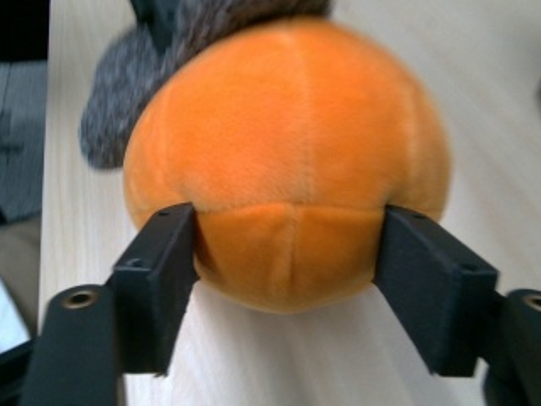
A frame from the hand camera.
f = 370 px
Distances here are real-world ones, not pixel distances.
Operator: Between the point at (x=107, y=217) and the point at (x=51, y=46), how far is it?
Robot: Around 22.2 centimeters.
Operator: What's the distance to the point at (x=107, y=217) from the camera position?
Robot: Around 22.8 centimeters.
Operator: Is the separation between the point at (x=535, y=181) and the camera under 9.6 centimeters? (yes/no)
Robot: No.
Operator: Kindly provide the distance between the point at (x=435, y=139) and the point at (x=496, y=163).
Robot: Around 17.7 centimeters.
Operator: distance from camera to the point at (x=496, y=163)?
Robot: Around 24.7 centimeters.
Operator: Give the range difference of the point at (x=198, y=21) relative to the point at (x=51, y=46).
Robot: Around -21.3 centimeters.
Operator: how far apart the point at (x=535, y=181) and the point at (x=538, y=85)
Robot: Around 10.0 centimeters.
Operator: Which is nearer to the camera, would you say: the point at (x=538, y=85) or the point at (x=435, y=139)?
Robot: The point at (x=435, y=139).
